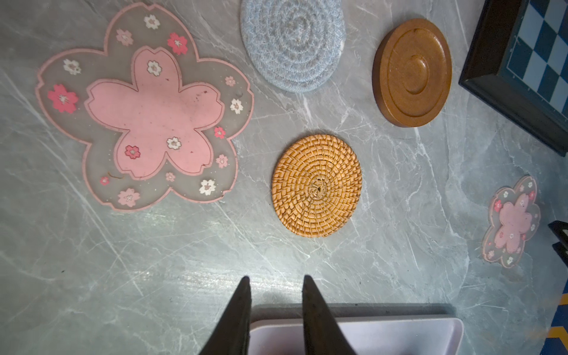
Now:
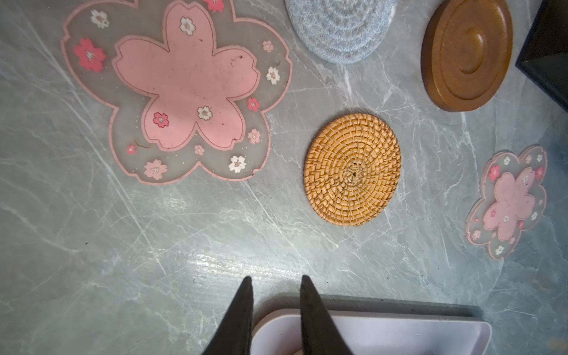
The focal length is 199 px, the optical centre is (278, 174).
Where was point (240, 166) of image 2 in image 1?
[210, 189]
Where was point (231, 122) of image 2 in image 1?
[200, 150]
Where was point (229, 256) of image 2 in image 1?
[204, 273]
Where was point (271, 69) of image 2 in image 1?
[234, 101]
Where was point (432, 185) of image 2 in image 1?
[393, 193]
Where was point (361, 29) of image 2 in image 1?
[314, 62]
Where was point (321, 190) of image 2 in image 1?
[289, 205]
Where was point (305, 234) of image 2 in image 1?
[277, 248]
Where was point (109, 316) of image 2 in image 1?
[87, 341]
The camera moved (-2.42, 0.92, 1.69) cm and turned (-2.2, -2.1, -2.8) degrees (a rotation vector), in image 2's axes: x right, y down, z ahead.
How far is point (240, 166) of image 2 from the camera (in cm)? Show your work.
Match in image 1: (210, 189)
Lens distortion: small
With the camera's turn undone = (210, 189) rotated by (2.2, 2.1, 2.8) degrees = (218, 178)
Shift in x = 218 − 240 = -22 px
Pixels from centre = 218 − 278 = -60 px
Depth = (focal length × move right − pixels from centre × move ahead) ÷ shift = (199 × (-2.42) − (-60) × 1.69) ÷ (-22) = (-481.58 − (-101.4)) ÷ (-22) = -380.18 ÷ (-22) = 17.3 cm
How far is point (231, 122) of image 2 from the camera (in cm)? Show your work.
Match in image 1: (200, 150)
Lens distortion: small
With the camera's turn undone = (200, 150) rotated by (2.2, 2.1, 2.8) degrees = (209, 139)
Shift in x = 209 − 231 = -22 px
Pixels from centre = 209 − 278 = -69 px
Depth = (focal length × move right − pixels from centre × move ahead) ÷ shift = (199 × (-2.42) − (-69) × 1.69) ÷ (-22) = (-481.58 − (-116.61)) ÷ (-22) = -364.97 ÷ (-22) = 16.6 cm
